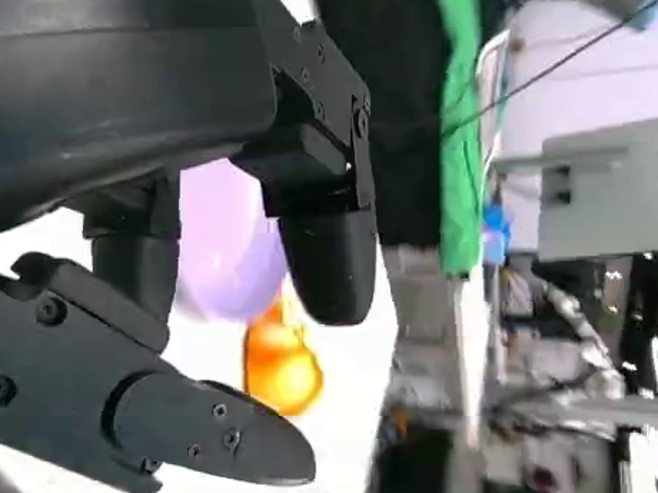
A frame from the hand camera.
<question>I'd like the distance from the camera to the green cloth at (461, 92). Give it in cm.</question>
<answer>96.2</answer>
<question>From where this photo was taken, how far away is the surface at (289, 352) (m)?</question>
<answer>0.434</answer>
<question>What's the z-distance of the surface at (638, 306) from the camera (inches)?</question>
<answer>184.3</answer>
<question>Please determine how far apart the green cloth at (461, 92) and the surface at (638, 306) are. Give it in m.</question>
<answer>4.421</answer>
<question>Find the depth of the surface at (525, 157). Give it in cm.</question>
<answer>160.8</answer>
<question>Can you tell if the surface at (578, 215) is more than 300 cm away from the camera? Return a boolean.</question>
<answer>false</answer>
